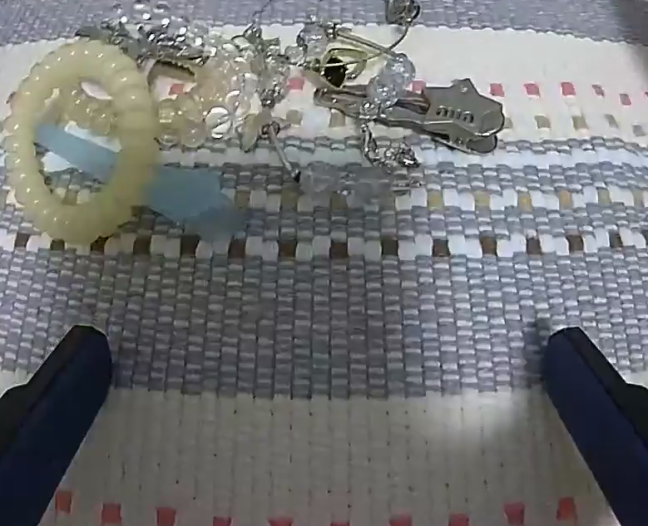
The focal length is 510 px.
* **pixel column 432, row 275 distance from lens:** 120 millimeters
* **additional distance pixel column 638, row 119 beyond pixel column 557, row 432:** 38 millimeters
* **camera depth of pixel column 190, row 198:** 129 millimeters
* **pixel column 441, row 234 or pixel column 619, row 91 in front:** pixel column 441, row 234
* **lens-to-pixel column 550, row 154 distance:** 135 millimeters
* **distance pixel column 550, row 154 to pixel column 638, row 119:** 42 millimeters
